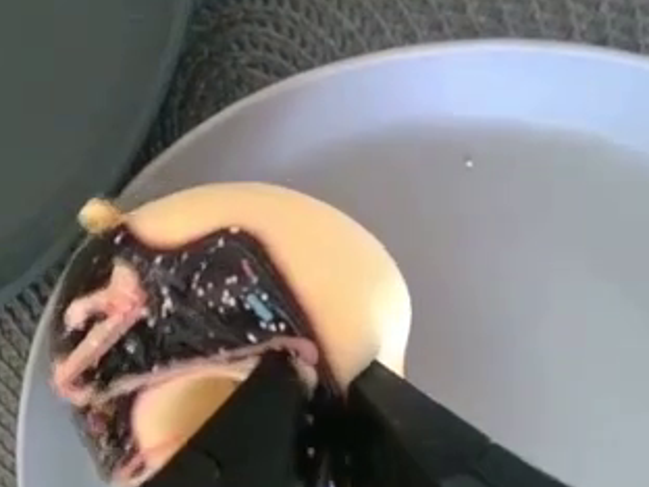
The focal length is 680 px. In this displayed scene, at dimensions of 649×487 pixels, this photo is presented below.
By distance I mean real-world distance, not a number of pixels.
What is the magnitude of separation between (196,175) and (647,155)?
0.270 ft

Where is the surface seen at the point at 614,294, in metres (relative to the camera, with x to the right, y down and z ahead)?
(0.057, 0.010, 0.139)

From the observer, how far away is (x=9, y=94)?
0.151m

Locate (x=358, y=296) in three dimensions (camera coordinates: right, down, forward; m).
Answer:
(0.005, 0.008, 0.101)

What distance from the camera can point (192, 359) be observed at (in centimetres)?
9.7

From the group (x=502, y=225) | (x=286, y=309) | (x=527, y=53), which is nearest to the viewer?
(x=286, y=309)

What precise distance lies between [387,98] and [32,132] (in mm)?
82

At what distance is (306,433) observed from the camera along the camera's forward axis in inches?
3.66

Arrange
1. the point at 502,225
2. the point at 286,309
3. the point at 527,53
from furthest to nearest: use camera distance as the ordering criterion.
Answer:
the point at 502,225 > the point at 527,53 > the point at 286,309

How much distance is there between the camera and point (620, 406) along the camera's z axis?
14.6cm

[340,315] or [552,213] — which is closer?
[340,315]

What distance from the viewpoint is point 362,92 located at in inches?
4.93

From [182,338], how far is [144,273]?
0.011 metres

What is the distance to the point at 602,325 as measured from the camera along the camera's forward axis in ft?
0.467

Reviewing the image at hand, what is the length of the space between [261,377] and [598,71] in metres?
0.076

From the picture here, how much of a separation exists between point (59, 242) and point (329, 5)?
0.075 metres

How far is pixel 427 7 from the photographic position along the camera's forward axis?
14.2 centimetres

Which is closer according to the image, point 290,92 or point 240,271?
point 240,271

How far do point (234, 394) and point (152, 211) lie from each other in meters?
0.035

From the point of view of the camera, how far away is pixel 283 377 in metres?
0.093

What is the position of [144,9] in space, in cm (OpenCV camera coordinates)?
(-3.6, -4.7, 13.4)

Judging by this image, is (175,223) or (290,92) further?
(290,92)

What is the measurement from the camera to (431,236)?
0.459ft
